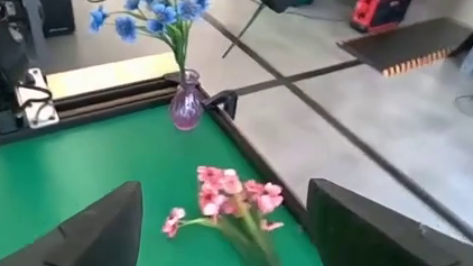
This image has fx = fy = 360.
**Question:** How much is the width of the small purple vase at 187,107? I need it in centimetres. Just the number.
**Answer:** 5.0

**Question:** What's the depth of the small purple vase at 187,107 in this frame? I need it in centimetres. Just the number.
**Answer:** 65.0

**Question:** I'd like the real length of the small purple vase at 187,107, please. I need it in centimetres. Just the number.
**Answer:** 10.3

